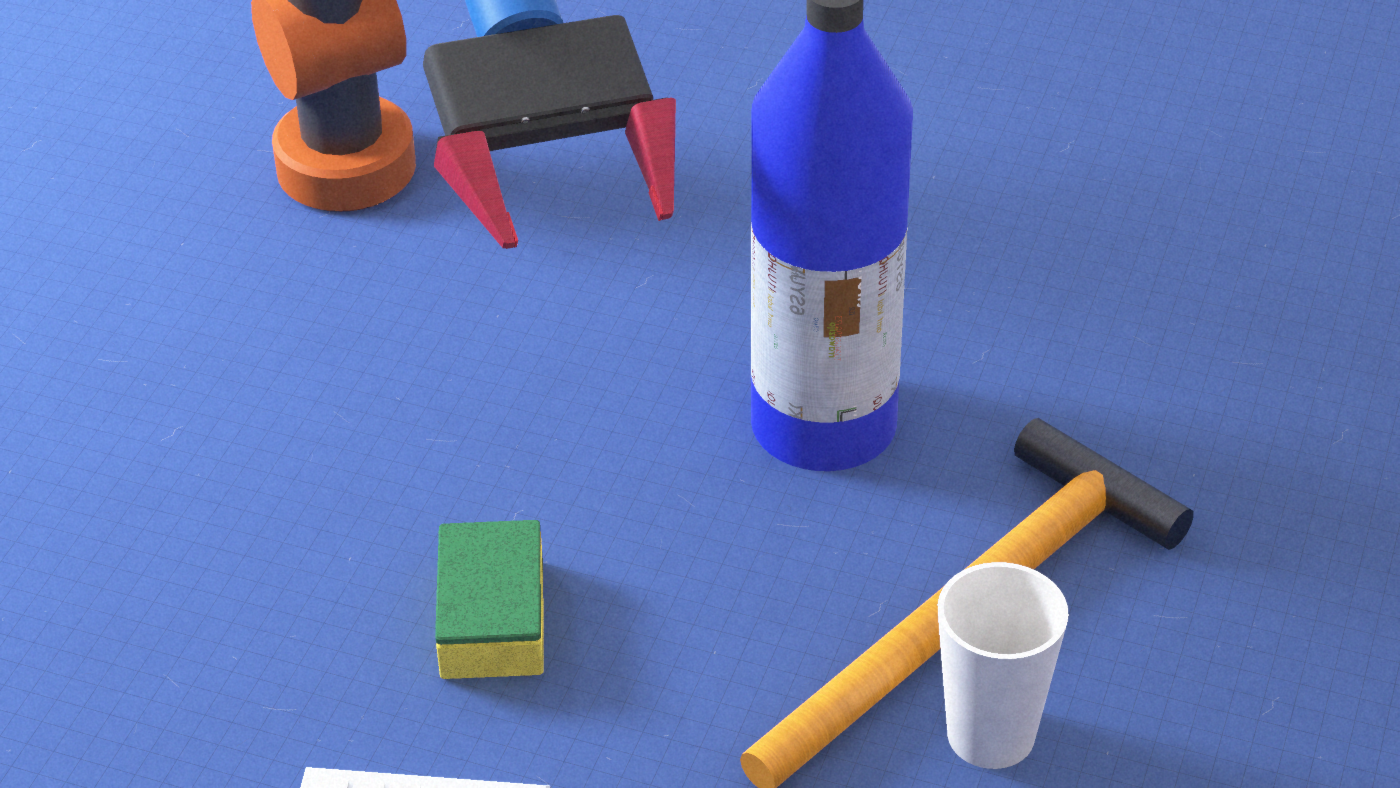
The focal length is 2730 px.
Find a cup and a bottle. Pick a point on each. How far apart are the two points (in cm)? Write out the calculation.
Cup: at (994, 684), depth ≈ 139.0 cm
Bottle: at (828, 245), depth ≈ 149.4 cm
Difference in the image plane ≈ 24.3 cm
Depth difference = 149.4 - 139.0 = 10.4 cm
Total distance = √(difference in the image plane² + depth difference²) = √(24.3² + 10.4²) = 26.4 cm
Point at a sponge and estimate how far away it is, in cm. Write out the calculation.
Location: (489, 599)
Opposite edges: (436, 600), (542, 598)
Size in pixels = √((542 - 436)² + (600 - 598)²) = 106 px
Actual size ≈ 5.8 cm
Distance from the camera = focal length × actual size / size in pixels = 2730 × 5.8 / 106 = 149.4 cm
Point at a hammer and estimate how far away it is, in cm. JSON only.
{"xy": [919, 630], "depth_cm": 148.6}
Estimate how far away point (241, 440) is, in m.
1.638
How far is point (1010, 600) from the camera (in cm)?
143.1
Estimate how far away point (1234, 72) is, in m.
1.894
